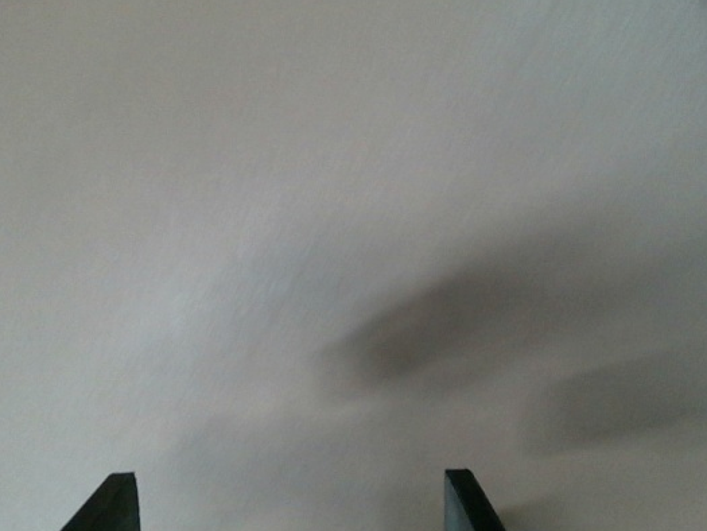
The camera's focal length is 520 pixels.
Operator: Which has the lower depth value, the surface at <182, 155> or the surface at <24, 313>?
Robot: the surface at <182, 155>
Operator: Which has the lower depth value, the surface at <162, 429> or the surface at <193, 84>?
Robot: the surface at <193, 84>
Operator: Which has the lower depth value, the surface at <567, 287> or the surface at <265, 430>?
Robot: the surface at <567, 287>
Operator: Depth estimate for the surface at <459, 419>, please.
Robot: 0.175 metres
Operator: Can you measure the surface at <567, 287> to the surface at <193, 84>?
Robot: 0.137 metres
